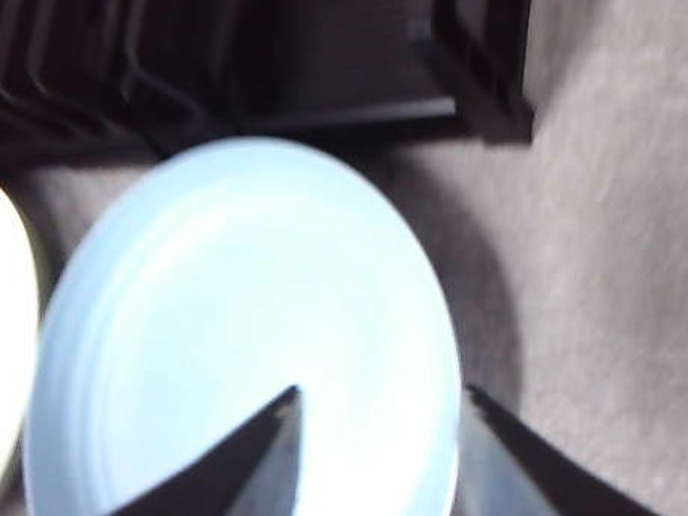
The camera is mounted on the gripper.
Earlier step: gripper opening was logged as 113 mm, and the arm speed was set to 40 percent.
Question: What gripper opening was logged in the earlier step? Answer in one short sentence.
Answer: The gripper opening was logged as 113 mm.

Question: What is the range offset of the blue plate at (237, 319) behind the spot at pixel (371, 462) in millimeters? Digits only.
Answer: 46

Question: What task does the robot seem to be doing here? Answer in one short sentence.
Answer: It seems to be picking up or putting down a plate beside a dark rack.

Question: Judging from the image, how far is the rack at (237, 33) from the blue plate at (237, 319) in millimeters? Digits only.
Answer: 118

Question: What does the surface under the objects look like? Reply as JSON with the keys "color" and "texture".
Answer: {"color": "grey-brown", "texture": "mottled"}

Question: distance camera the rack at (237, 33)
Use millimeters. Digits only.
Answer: 282

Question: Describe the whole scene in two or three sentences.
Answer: A pale blue, round plate fills much of the view, with the gripper's two fingers at the bottom edge close to its rim. A dark slotted rack is at the top left, and part of another pale, rounded object shows at the left edge. The surface below is a mottled grey-brown.

